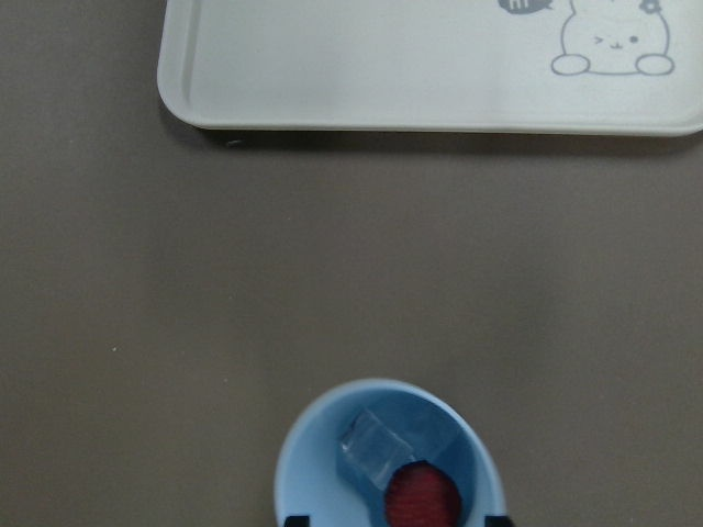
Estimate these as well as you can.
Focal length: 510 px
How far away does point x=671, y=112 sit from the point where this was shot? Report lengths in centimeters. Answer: 25.4
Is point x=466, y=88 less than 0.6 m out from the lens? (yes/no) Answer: Yes
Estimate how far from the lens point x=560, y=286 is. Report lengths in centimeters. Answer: 25.2
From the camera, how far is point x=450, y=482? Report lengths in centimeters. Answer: 23.2
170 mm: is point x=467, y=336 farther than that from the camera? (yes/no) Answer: Yes
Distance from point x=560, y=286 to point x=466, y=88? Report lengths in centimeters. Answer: 11.5
